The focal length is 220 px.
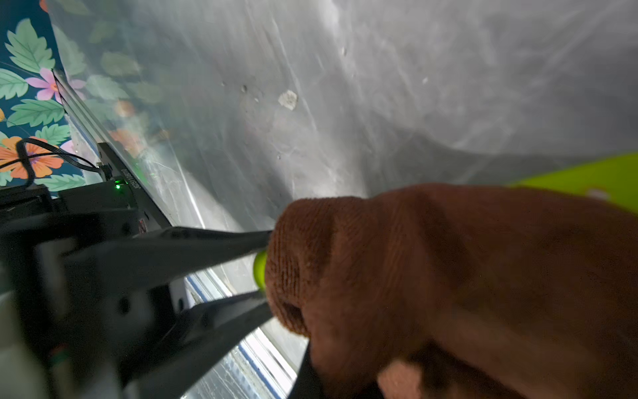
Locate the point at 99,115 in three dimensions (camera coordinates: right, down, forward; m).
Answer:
(-0.333, -0.109, 0.327)

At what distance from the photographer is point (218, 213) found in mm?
197

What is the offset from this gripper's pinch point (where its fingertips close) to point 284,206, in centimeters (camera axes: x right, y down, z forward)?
(-2.7, -4.4, 4.7)

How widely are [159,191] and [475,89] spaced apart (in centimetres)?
32.1

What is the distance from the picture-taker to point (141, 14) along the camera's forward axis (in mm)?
177

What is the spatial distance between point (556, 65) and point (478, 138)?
2.4 cm

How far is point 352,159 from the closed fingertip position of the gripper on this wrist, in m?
0.068

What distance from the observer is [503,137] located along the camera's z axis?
72mm

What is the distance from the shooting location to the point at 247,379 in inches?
10.47

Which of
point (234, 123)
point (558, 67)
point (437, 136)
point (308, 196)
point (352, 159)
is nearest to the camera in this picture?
point (558, 67)

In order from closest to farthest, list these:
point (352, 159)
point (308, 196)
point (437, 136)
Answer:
point (437, 136)
point (352, 159)
point (308, 196)

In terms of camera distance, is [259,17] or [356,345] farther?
[259,17]

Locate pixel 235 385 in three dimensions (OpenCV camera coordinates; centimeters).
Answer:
(-12.2, 23.6, 29.7)

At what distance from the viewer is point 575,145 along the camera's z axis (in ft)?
0.206

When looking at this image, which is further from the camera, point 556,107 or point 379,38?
point 379,38

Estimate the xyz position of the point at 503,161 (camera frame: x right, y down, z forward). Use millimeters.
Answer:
(58, -10, 73)

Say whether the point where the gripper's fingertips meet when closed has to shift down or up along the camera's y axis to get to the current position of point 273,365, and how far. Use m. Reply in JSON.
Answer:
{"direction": "down", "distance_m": 0.105}

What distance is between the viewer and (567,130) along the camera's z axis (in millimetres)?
63

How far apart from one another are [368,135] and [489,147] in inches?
1.72

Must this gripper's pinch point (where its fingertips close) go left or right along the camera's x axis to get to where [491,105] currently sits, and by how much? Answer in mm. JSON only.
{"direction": "right", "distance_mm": 52}

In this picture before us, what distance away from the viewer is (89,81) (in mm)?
311

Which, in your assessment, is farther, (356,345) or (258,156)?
(258,156)

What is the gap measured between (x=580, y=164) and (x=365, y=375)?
0.269ft

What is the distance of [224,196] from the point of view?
7.19 inches

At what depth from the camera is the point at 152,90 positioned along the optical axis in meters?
0.204

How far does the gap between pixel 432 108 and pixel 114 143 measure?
430mm
